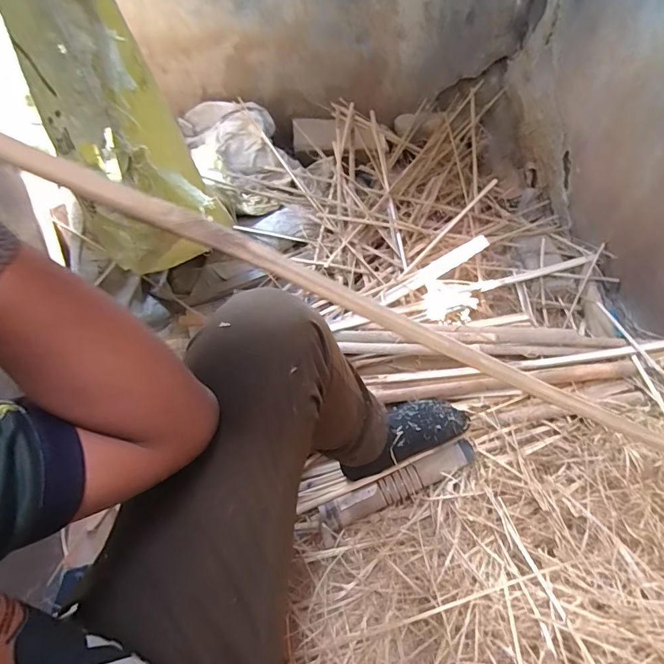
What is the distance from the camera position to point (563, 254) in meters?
1.123

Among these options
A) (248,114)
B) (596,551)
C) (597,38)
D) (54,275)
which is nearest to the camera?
(54,275)

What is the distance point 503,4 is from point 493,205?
1.744 ft

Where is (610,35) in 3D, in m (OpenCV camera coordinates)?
(0.622, -0.658, 0.953)

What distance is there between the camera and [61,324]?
0.867ft

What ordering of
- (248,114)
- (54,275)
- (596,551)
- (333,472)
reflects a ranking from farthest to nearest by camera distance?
(248,114) → (333,472) → (596,551) → (54,275)

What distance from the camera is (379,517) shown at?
0.742 metres

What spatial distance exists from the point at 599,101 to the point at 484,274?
481mm

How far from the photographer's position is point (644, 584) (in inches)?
21.54

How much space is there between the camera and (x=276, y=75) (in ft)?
4.388

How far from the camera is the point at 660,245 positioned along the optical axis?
0.911 meters

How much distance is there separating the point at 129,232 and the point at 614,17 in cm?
108.4

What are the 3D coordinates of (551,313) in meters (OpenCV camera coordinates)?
(0.545, -0.045, 1.050)

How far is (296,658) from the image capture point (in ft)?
2.016

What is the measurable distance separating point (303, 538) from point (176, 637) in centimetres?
41.6

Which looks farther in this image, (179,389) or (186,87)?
(186,87)

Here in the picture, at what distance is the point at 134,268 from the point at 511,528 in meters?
0.720

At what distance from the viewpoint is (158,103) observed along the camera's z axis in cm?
66.9

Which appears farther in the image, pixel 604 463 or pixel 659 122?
pixel 659 122

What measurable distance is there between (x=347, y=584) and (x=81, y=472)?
1.695 feet

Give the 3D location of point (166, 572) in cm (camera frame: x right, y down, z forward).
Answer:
(-12.9, 19.2, 36.0)

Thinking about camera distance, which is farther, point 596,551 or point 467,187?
point 467,187

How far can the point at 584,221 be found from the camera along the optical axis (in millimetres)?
1113
